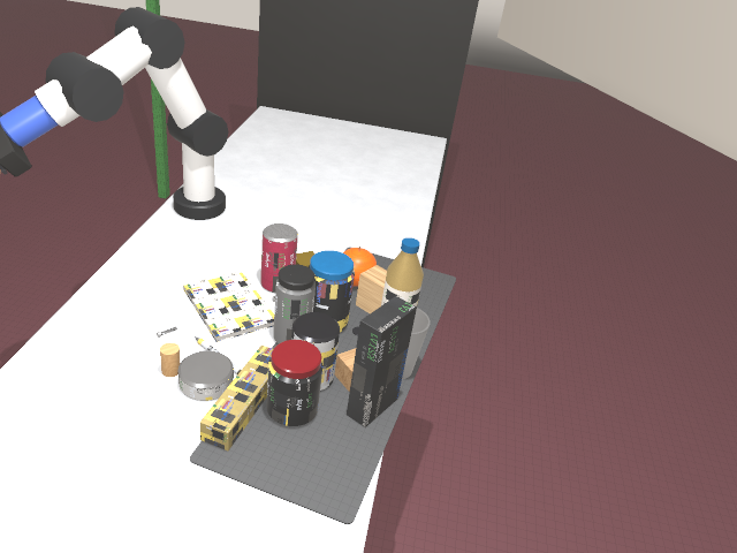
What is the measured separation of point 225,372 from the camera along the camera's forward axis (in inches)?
39.00

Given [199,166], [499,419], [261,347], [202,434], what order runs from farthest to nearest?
[499,419] > [199,166] > [261,347] > [202,434]

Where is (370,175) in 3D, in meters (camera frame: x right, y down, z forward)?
(0.004, -0.270, 1.729)

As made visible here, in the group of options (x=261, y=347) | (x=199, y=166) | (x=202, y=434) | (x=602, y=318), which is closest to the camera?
(x=202, y=434)

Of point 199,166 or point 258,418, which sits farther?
point 199,166

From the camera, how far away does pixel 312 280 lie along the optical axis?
104.5 cm

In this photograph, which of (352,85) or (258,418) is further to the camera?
(352,85)

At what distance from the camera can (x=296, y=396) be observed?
0.920 m

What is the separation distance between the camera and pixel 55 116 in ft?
3.409

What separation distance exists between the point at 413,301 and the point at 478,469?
33.64 inches

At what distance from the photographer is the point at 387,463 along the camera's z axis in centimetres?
174.9

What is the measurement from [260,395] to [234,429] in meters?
0.082

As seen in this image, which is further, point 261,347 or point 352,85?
point 352,85

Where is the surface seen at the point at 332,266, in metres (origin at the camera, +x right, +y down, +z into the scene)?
(-0.062, -0.017, 1.090)

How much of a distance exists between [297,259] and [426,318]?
1.082 ft

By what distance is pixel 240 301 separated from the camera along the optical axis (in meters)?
1.183

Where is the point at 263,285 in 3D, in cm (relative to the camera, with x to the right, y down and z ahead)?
(-20.4, 1.7, 123.7)

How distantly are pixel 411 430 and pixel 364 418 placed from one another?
3.048ft

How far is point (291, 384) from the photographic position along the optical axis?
906mm

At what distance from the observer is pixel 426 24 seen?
6.074 ft

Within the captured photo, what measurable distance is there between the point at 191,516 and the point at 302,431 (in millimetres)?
204

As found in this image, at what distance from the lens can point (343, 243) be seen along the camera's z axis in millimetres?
1421

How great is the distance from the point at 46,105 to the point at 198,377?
50.9cm
